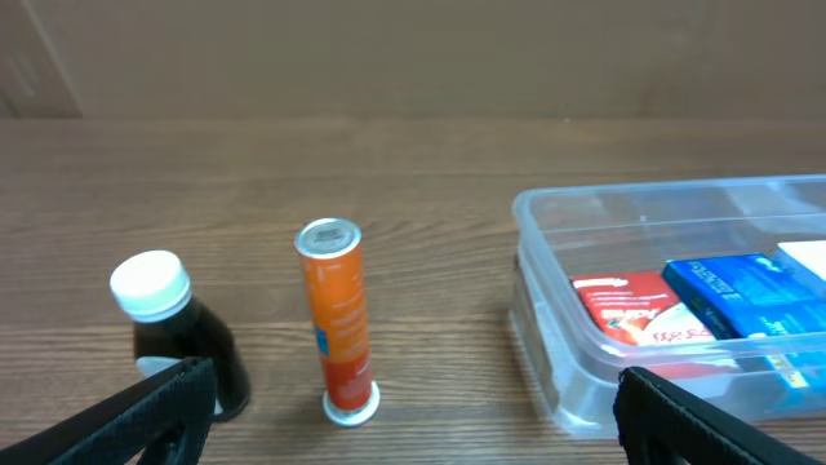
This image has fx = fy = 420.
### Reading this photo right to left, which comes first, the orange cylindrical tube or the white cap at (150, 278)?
The orange cylindrical tube

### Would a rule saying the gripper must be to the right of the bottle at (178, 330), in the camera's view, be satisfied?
Yes

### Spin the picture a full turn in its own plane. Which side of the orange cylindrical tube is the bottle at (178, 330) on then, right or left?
Left

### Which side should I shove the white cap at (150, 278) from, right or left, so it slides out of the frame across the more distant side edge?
Left

